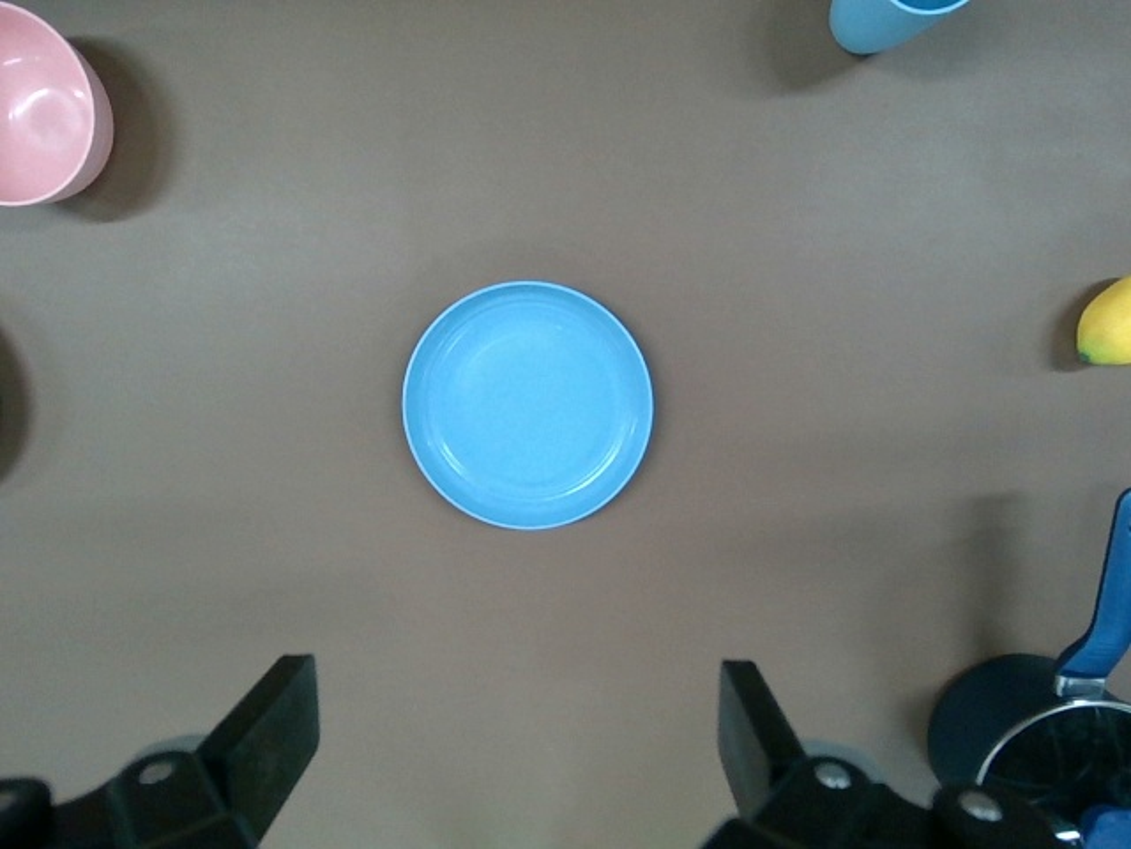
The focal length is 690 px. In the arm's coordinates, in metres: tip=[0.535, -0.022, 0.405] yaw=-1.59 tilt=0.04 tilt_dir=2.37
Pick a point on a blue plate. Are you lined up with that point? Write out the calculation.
Blue plate: at (527, 404)
Where the gripper would land: (565, 428)
Gap right in the image ≈ -0.031 m
Gap up in the image ≈ 0.020 m
Image right, in the arm's axes = (cos(yaw), sin(yaw)) = (cos(-1.59), sin(-1.59)) = (-0.019, -1.000)
Image up, in the arm's axes = (-sin(yaw), cos(yaw)) = (1.000, -0.019)
Move = gap right × image right + gap up × image up = -0.031 × (-0.019, -1.000) + 0.020 × (1.000, -0.019) = (0.021, 0.031) m
New position = tip + move = (0.535, -0.022) + (0.021, 0.031) = (0.556, 0.009) m
Length of the move = √(0.021² + 0.031²) = 0.037 m
Lined up (within 0.02 m)? 0.037 ≥ 0.02, so no
